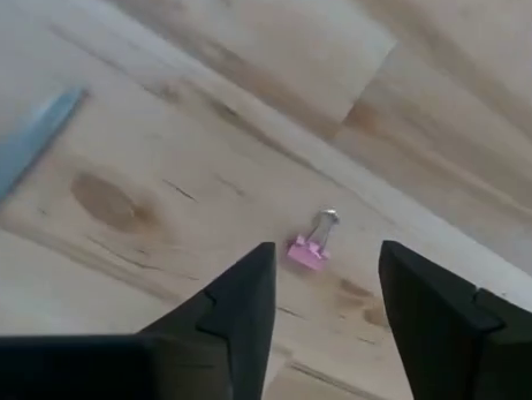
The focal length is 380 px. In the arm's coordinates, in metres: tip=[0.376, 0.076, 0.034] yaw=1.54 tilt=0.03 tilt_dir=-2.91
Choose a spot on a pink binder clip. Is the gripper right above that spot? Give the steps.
Pink binder clip: pixel (308, 251)
Going straight down, the gripper lands at: (326, 205)
Offset right in the image ~ -0.007 m
Offset up in the image ~ -0.020 m
Image right, in the arm's axes = (cos(yaw), sin(yaw)) = (cos(1.54), sin(1.54)) = (0.031, 1.000)
Image up, in the arm's axes = (-sin(yaw), cos(yaw)) = (-1.000, 0.031)
Move = offset right * image right + offset up * image up = -0.007 * (0.031, 1.000) + (-0.020) * (-1.000, 0.031) = (0.020, -0.008) m
Target = tip + move = (0.376, 0.076) + (0.020, -0.008) = (0.396, 0.068) m
Length of the move = sqrt(0.020**2 + (-0.008)**2) = 0.022 m
Lined up (within 0.02 m)? 0.022 >= 0.02, so no
